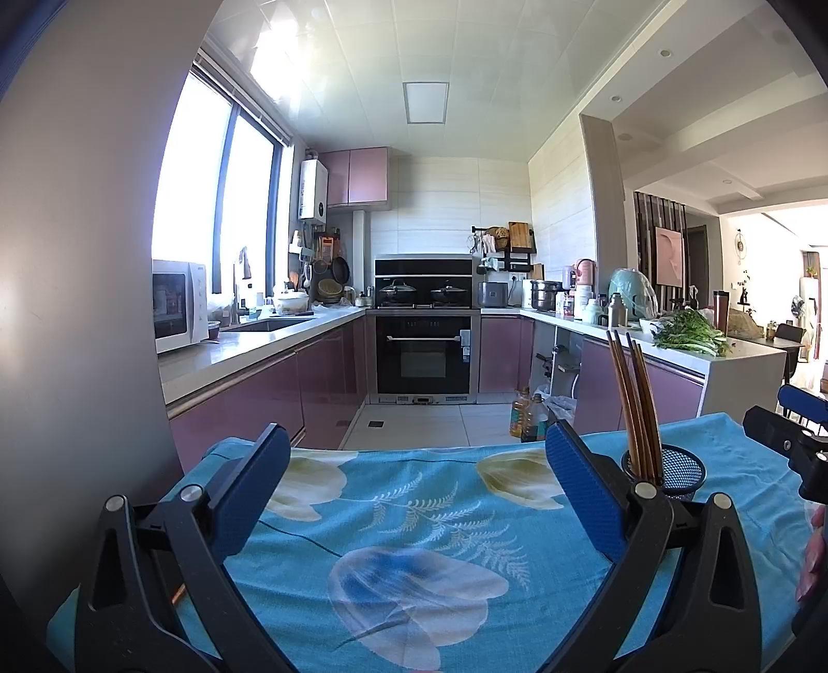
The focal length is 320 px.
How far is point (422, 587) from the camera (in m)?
0.207
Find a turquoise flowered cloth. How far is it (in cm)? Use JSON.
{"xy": [429, 559], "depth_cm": 24.1}
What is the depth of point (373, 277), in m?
2.912
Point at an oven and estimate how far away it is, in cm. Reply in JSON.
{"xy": [424, 353], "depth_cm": 256.8}
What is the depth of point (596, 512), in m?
0.069
